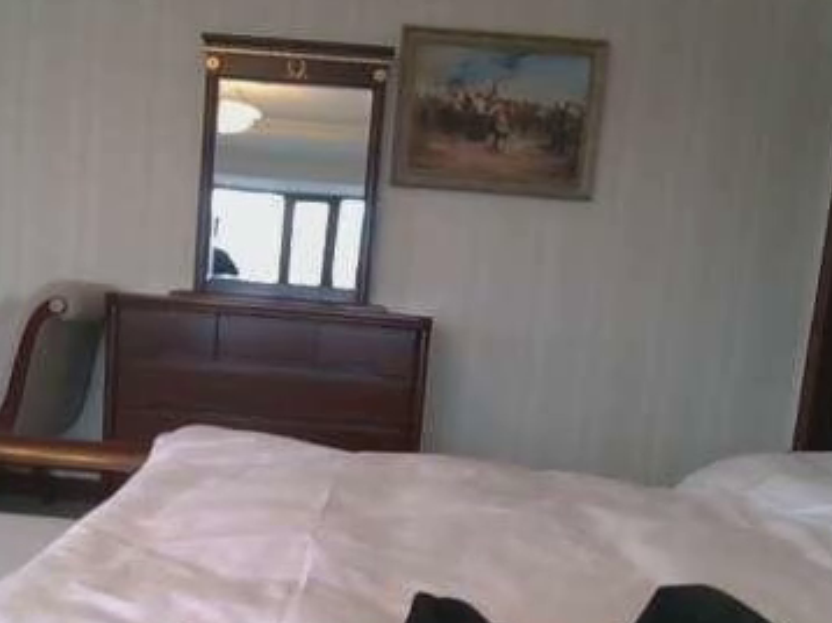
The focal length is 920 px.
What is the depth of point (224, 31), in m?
3.567
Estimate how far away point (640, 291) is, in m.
3.691
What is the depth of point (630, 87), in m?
3.575
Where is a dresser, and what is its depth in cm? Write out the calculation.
Location: (331, 375)
Opposite edges: (105, 366), (426, 378)
Size in the image = √((426 - 105)² + (378 - 366)²) = 321 px
Actual size ≈ 114.7 cm
Distance = focal length · actual size / size in the image = 920 · 114.7 / 321 = 328.7 cm
